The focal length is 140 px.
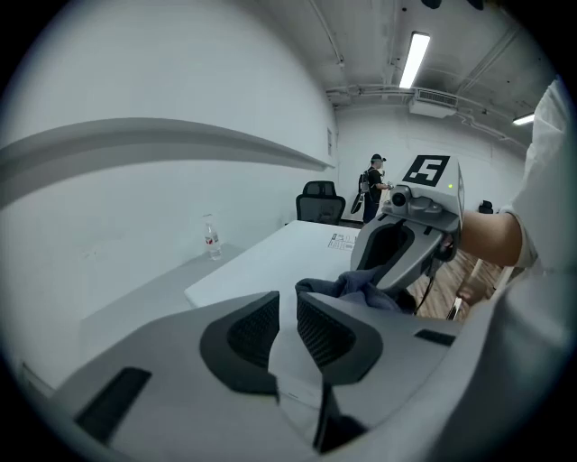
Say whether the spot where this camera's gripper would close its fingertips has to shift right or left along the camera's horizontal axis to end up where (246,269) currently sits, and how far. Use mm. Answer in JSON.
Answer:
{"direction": "left", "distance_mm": 95}

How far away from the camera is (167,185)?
1.761 ft

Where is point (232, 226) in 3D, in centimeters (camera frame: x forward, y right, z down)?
(98.0, -42.9, -2.2)

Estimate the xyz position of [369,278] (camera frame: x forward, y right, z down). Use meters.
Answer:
(0.110, 0.072, 0.044)

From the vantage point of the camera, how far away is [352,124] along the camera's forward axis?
302.8 cm

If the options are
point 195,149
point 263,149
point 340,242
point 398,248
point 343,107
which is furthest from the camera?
point 343,107

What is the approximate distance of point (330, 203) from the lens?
1.32 meters

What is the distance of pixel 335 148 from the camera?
3280 millimetres

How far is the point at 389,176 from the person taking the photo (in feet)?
9.51

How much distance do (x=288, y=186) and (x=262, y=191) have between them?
0.51 m

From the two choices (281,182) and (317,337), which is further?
(281,182)

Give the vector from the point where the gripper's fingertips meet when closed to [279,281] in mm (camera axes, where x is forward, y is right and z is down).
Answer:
(129, -25, 40)

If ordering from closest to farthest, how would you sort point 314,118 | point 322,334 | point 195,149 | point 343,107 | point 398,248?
point 322,334
point 398,248
point 195,149
point 314,118
point 343,107

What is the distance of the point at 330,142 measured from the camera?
273.2cm

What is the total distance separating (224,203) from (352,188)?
11.498 ft

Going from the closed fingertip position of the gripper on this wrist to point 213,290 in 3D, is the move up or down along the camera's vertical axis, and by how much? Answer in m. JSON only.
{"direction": "down", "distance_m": 0.049}

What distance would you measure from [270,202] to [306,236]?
3.366 ft

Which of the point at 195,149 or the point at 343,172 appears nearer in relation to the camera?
the point at 195,149

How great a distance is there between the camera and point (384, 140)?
108.41 inches

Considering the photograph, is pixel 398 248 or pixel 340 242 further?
pixel 340 242

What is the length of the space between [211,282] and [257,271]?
3.54 inches

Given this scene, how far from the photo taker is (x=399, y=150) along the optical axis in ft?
8.63

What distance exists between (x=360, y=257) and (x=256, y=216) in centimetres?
113.6

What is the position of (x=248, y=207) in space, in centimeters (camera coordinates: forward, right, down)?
(109.9, -33.9, -19.0)

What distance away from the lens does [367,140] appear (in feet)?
9.74

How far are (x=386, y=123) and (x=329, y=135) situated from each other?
1.79 m

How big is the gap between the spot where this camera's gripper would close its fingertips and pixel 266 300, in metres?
0.03
